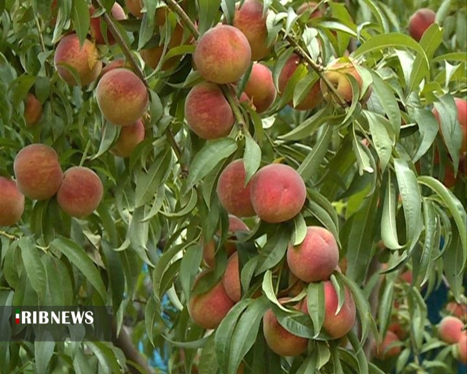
[request] For my lab report, what is the width of the peach @ (122, 97)?
[reply] 0.06 m
